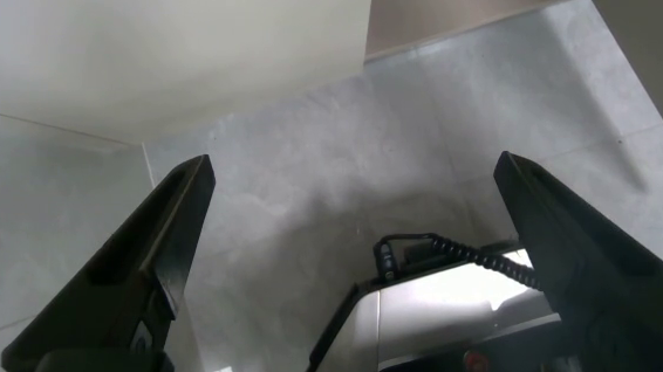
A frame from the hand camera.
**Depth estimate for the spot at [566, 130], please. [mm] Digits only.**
721

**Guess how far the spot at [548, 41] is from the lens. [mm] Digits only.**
732

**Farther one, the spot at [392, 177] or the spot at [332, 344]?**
spot at [392, 177]

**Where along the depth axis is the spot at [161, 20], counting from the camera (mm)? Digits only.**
307

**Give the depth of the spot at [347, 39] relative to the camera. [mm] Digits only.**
472

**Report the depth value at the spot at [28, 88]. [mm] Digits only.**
344

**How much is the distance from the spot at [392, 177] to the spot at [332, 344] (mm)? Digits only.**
345

